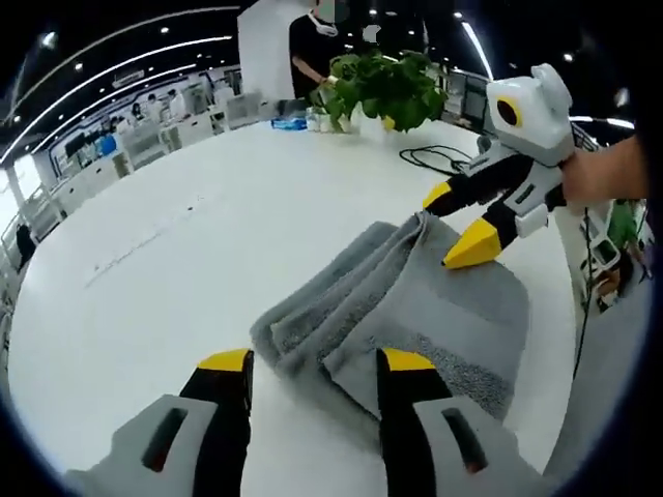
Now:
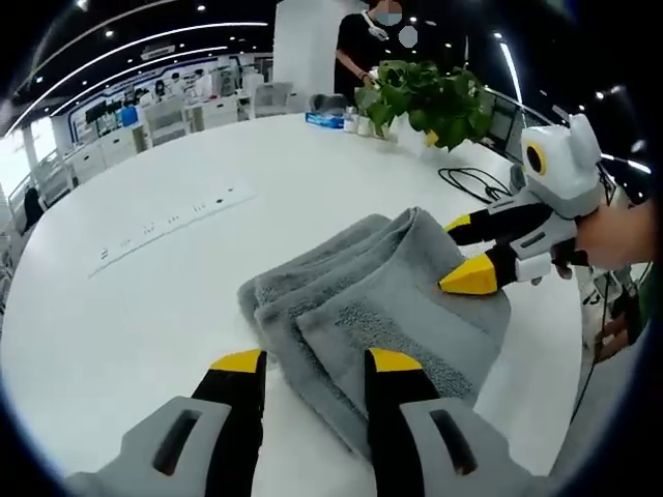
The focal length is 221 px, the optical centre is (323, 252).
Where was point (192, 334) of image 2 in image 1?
[168, 316]
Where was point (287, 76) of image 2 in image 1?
[255, 86]
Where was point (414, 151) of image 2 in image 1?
[376, 139]
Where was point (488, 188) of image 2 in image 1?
[453, 162]
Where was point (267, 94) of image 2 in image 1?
[240, 106]
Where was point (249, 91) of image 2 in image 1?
[220, 106]
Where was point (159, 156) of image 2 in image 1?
[139, 179]
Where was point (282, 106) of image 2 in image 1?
[254, 116]
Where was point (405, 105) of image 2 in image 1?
[357, 95]
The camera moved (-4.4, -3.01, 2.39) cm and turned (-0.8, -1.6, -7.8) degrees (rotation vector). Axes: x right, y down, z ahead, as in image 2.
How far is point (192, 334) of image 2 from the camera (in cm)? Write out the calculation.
Match in image 1: (168, 316)
Lens distortion: too large to triangulate
Depth by eye ≈ 15.1 cm
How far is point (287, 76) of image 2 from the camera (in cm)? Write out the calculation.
Match in image 1: (255, 86)
Lens distortion: too large to triangulate
Depth by eye ≈ 254.2 cm
